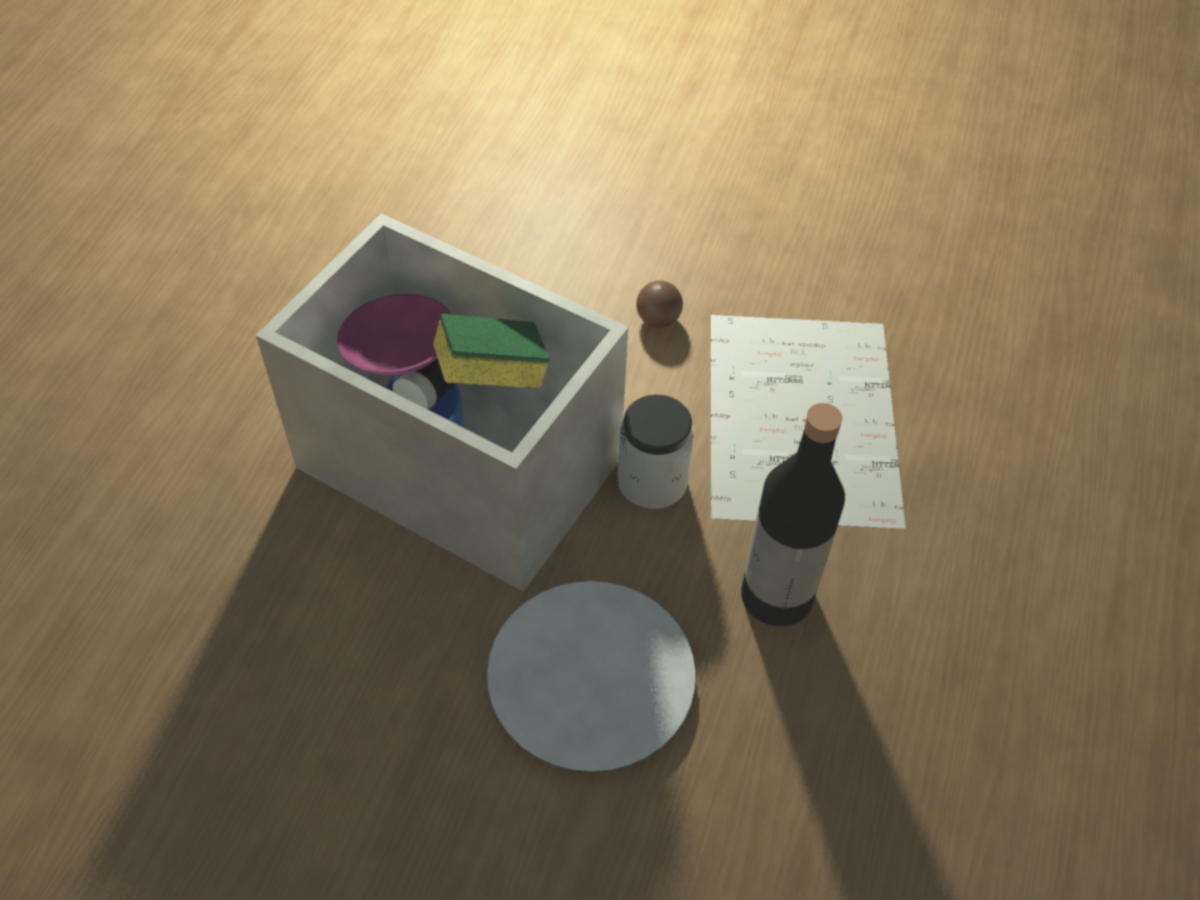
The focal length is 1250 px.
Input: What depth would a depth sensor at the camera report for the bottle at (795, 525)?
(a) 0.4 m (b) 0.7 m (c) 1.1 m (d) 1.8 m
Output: c
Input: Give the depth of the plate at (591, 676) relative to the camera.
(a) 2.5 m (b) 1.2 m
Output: b
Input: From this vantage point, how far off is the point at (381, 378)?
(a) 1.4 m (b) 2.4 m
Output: a
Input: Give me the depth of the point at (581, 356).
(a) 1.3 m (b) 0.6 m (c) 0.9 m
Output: a
